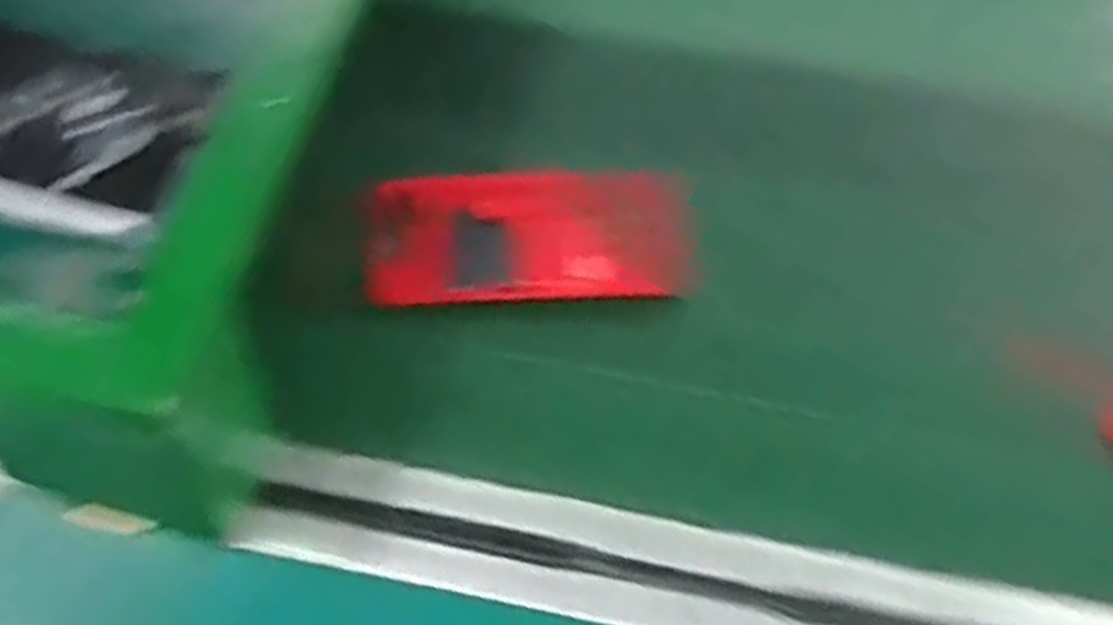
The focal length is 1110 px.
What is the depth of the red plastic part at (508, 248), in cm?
47.2
